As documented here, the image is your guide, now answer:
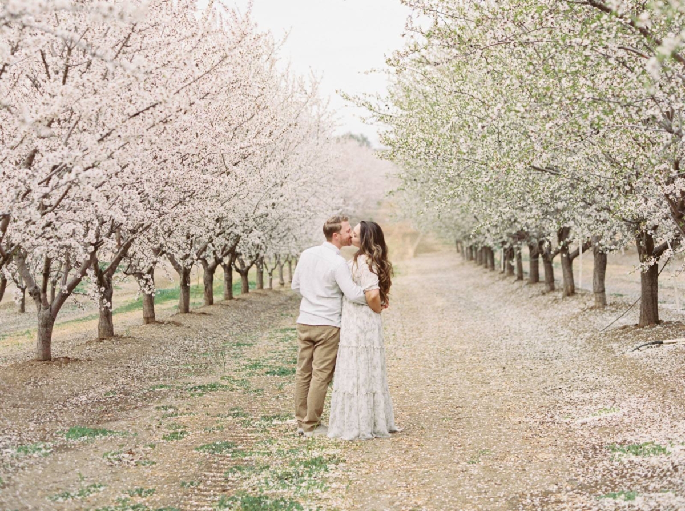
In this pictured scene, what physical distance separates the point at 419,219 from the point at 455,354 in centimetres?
3538

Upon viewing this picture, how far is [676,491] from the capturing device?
246 inches

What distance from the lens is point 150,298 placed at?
2125cm

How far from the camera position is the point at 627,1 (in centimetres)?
830

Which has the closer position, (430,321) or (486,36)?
(486,36)

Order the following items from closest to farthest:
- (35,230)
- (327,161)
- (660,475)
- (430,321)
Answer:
(660,475), (35,230), (430,321), (327,161)

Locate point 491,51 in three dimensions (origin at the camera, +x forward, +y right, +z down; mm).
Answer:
(11594, 2524, -3440)

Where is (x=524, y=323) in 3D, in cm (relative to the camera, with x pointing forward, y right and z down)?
(2248, 596, 222)

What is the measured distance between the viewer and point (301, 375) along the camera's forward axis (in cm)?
913

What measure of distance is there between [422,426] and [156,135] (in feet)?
18.6

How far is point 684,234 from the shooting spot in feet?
37.7

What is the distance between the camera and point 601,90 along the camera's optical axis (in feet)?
30.9

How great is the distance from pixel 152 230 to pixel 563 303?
15.7 metres

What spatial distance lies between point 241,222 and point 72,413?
13.3 metres

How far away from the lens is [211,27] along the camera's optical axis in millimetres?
12930

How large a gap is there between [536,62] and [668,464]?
650 cm

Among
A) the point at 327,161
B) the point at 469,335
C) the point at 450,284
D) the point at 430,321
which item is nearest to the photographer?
the point at 469,335

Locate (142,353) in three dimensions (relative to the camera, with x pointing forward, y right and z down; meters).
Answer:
(16.00, -4.65, 2.28)

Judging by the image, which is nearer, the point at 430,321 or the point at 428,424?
the point at 428,424

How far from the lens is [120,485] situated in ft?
22.7

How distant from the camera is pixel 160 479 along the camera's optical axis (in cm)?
718

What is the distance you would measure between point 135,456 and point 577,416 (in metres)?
6.05

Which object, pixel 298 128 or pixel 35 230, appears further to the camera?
pixel 298 128
